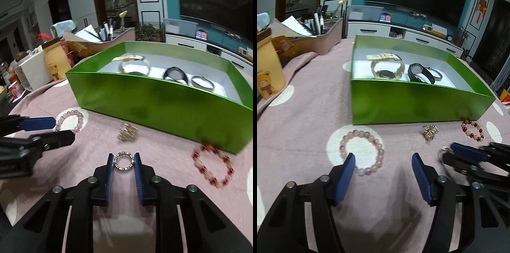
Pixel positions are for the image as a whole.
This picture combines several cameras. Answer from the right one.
For the log: distance between the cream-strap watch at (386, 67) and the black-strap watch at (420, 74)?
Answer: 9.0 centimetres
Which one is more distant from the lens: the black-strap watch at (420, 74) or the point at (355, 172)?
Answer: The black-strap watch at (420, 74)
which is deeper the cream-strap watch at (386, 67) or the point at (327, 117)
Answer: The cream-strap watch at (386, 67)
How far off is the point at (398, 164) from the point at (469, 177)?
Answer: 8.7 centimetres
Calculate the distance from the point at (327, 117) to the point at (371, 216).
Answer: 14.3 centimetres
From where the camera stands, is the point at (391, 121) or the point at (469, 177) closer?
Answer: The point at (469, 177)
At what distance from the camera does the point at (371, 216) appear?
Answer: 10.4 centimetres
Please tell me the depth of the point at (398, 164) as seen from the camera.
Answer: 14.5 centimetres
